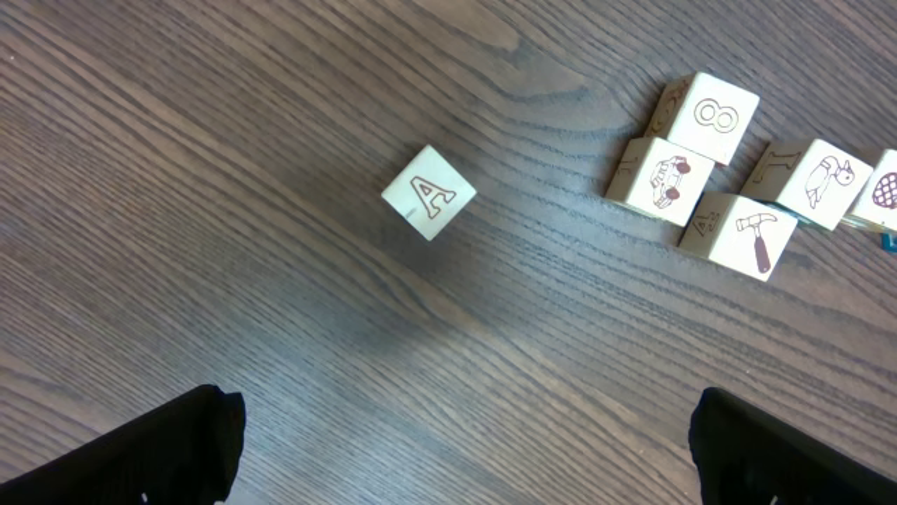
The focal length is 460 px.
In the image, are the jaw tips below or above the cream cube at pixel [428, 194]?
below

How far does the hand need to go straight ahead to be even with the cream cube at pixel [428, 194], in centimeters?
11.4 centimeters

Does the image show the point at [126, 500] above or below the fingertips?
below

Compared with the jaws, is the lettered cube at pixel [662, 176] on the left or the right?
right

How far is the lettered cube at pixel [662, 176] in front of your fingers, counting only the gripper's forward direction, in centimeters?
11.7 centimeters

